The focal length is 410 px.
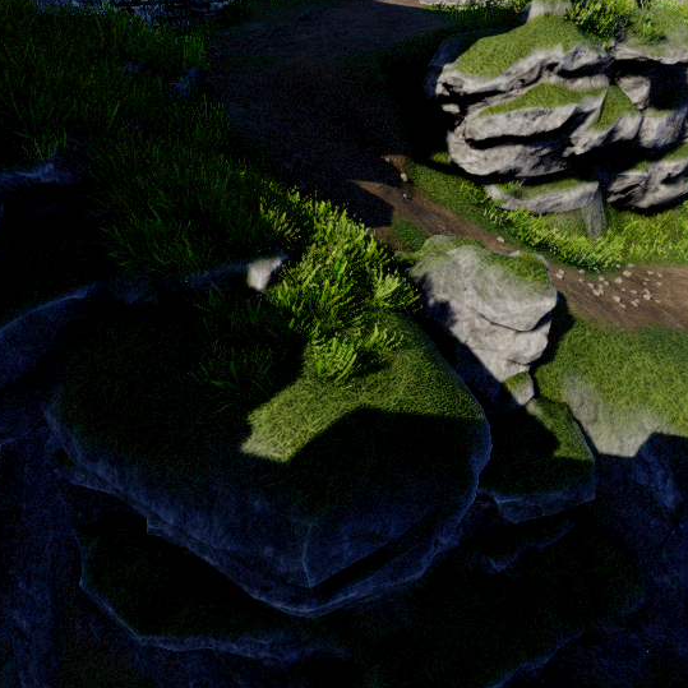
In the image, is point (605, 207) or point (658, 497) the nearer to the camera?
point (658, 497)

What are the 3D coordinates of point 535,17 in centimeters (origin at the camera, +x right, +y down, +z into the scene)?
(652, -1115, 1352)

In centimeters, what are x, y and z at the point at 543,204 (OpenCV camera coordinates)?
(779, -548, 1596)

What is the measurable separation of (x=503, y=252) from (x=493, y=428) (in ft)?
21.9

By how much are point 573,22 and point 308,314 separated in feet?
48.8

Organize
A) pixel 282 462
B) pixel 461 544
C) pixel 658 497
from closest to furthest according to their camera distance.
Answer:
pixel 282 462
pixel 461 544
pixel 658 497

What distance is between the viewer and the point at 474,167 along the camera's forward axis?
14.9m

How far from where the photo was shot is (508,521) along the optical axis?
9713mm

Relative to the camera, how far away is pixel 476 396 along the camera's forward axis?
9.38 m

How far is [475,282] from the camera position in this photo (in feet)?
28.4

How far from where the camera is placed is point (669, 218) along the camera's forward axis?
20385mm

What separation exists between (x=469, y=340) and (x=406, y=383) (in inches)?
149

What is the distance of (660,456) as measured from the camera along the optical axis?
11.1 meters

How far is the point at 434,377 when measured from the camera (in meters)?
6.24

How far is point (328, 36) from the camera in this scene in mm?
16772

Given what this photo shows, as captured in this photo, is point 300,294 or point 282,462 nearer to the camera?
point 282,462

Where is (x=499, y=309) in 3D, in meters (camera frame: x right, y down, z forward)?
(3.22, -0.73, 8.54)

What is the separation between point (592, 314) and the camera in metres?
12.2

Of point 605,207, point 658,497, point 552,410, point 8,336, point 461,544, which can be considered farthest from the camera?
point 605,207

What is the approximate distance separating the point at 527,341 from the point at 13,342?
9414 mm

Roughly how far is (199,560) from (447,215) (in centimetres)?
1245

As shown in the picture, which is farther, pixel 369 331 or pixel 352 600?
pixel 369 331

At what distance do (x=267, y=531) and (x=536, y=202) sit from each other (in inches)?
621
